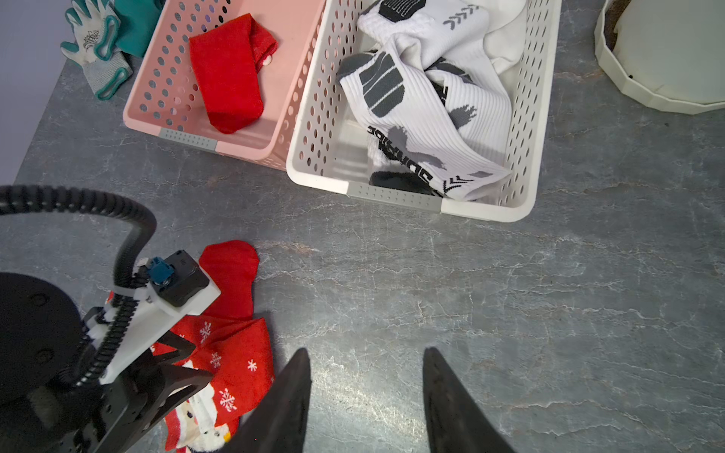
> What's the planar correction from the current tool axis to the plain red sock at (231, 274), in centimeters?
left by 17.0 cm; down by 11.2 cm
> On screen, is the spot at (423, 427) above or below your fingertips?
below
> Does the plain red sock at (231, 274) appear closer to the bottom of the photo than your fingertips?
no
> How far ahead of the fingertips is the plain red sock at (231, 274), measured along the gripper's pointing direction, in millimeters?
194 mm
